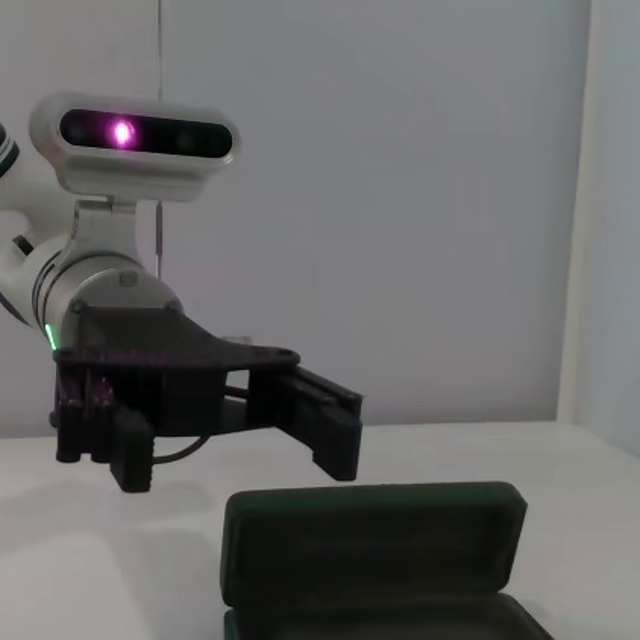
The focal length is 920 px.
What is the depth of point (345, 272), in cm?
83.5
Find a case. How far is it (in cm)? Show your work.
Location: (378, 551)
Opposite edges: (222, 561), (513, 561)
Size in pixels = 513 - 222 = 291 px
Actual size: about 17.1 cm
Depth = focal length * actual size / size in pixels = 920 * 17.1 / 291 = 54.1 cm
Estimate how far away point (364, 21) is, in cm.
79.6
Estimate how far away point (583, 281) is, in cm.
85.5
